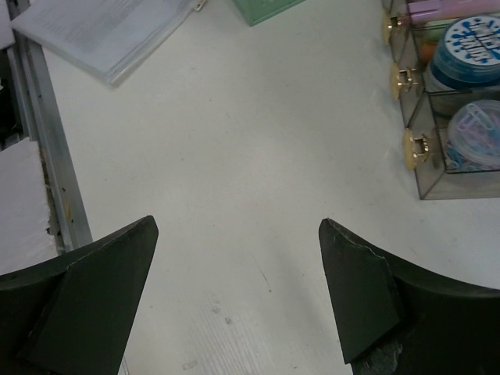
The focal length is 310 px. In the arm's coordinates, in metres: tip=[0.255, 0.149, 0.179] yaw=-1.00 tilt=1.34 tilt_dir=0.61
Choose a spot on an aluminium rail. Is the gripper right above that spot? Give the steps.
Aluminium rail: at (47, 141)
Where the gripper would land: (272, 282)
Offset right in the picture ≈ -0.320 m
Offset up in the picture ≈ 0.204 m
Picture right, in the arm's axes = (cos(yaw), sin(yaw)) = (cos(-1.00), sin(-1.00)) = (0.540, -0.841)
Picture up, in the arm's axes = (-sin(yaw), cos(yaw)) = (0.841, 0.540)
Move = offset right * picture right + offset up * picture up = -0.320 * (0.540, -0.841) + 0.204 * (0.841, 0.540) = (-0.001, 0.379) m
Target = tip + move = (0.255, 0.149) + (-0.001, 0.379) = (0.254, 0.528) m
Length of the move = sqrt((-0.001)^2 + 0.379^2) = 0.379 m
Lined up (within 0.02 m)? 0.379 >= 0.02, so no
